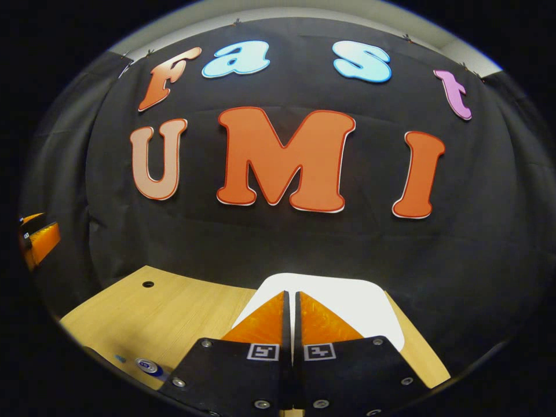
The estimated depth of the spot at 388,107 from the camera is 0.362m.
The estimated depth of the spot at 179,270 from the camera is 0.679m.
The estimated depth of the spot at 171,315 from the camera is 0.427m.
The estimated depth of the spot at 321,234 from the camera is 0.508m.
